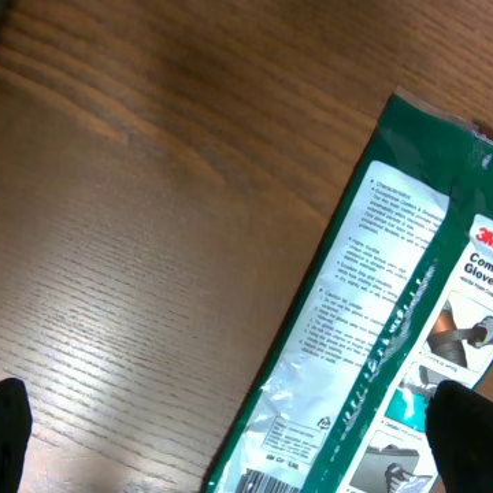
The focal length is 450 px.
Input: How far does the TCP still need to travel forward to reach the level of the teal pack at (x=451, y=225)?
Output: around 16.4 cm
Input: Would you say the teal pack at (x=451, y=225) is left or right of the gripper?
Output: right
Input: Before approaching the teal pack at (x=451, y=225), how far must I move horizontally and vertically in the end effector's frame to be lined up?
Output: 13.0 cm right, 2.8 cm down
